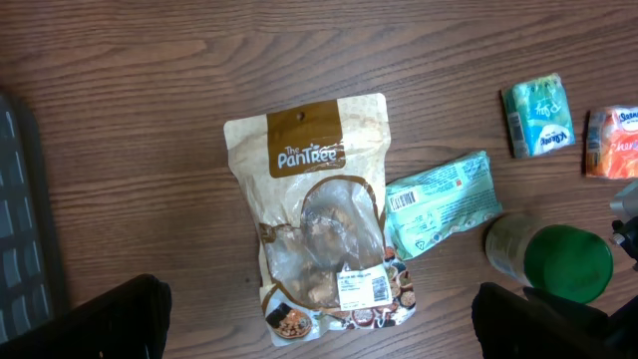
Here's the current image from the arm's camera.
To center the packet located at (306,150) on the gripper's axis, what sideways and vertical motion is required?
12 millimeters to the left, 31 millimeters down.
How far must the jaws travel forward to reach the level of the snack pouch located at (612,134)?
250 millimeters.
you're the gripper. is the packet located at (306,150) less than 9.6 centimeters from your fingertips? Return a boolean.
False
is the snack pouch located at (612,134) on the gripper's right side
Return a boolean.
True
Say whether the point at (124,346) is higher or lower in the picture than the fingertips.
Lower.
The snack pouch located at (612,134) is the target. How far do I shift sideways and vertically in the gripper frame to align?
303 millimeters to the right, 31 millimeters down.
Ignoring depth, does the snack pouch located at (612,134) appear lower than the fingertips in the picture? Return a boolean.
False.
